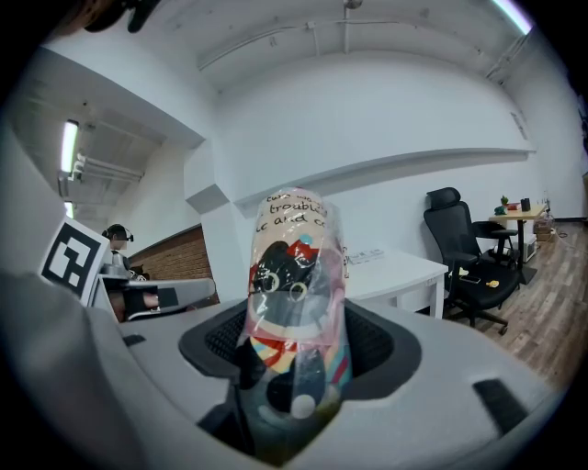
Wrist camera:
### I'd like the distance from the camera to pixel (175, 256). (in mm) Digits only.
1622

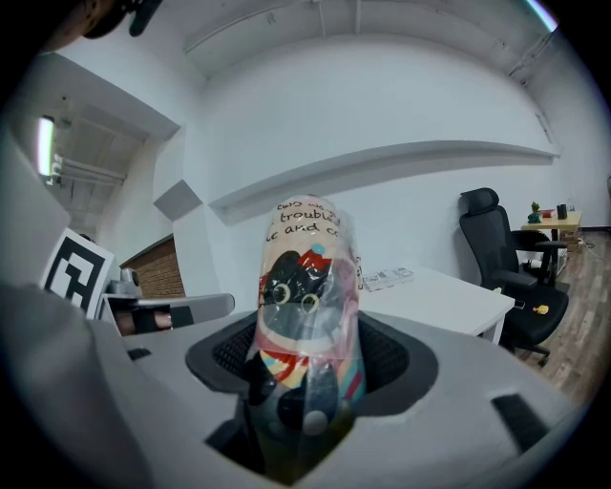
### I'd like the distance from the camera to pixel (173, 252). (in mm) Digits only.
1146

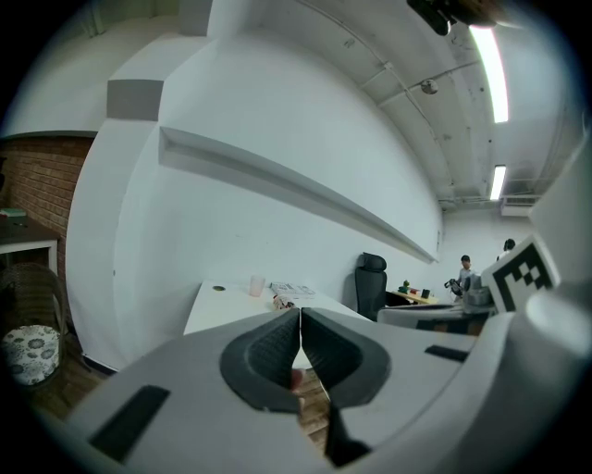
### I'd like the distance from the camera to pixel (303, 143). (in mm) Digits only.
792

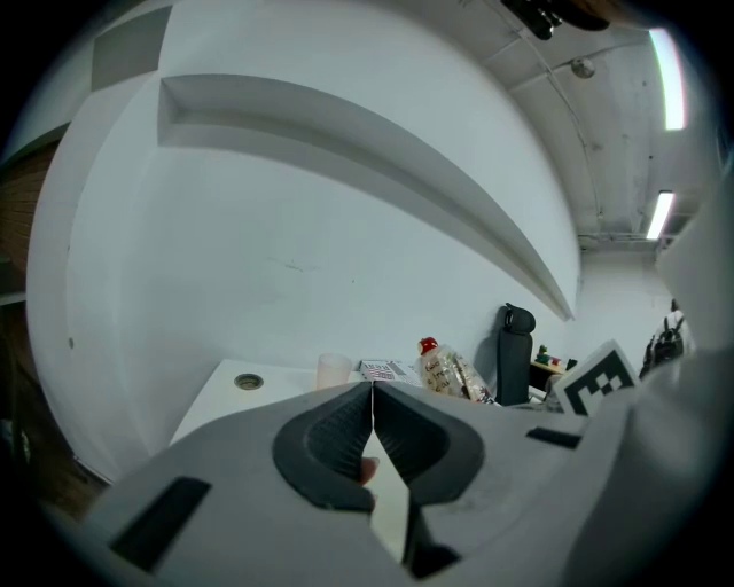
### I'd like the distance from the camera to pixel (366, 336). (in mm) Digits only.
558

